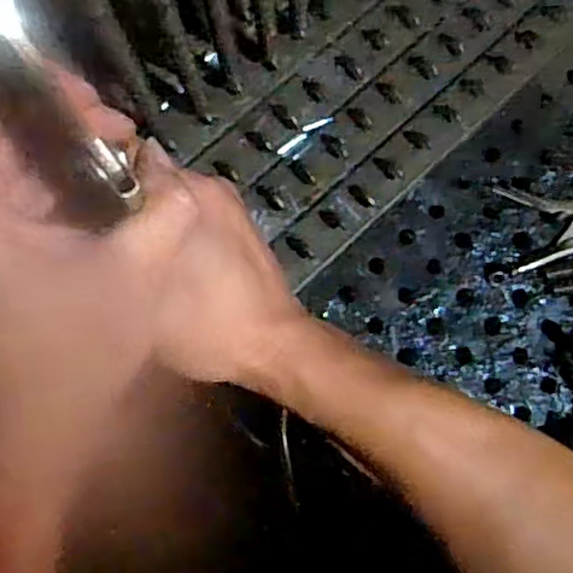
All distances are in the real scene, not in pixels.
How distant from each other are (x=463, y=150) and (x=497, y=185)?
0.199 feet

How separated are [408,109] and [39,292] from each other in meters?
0.579

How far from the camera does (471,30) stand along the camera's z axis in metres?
0.792

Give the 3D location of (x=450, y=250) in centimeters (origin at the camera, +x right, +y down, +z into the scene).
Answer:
(20.3, -4.5, 84.7)

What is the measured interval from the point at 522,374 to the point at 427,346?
0.406 ft

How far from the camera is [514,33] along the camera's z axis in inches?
31.37

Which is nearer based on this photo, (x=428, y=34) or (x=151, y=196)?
(x=151, y=196)

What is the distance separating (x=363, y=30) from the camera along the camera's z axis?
790 millimetres

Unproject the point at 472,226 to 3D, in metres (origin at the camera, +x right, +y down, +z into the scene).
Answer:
(0.230, -0.075, 0.847)

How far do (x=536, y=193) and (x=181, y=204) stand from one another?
0.656 metres

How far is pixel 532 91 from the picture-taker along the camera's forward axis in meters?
0.829

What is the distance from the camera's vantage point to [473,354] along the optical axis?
2.706 ft

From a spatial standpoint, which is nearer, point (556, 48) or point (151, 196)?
point (151, 196)

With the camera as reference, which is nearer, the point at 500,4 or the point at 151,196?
the point at 151,196

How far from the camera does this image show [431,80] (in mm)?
771

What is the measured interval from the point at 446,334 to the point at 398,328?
6.0 cm

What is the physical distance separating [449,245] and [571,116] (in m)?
0.227

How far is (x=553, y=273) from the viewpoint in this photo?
2.726 feet

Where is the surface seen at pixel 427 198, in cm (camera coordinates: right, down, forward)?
(17.4, -10.7, 84.8)

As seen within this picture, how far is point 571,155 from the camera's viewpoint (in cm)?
84.7

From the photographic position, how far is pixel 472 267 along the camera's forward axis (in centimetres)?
84.3
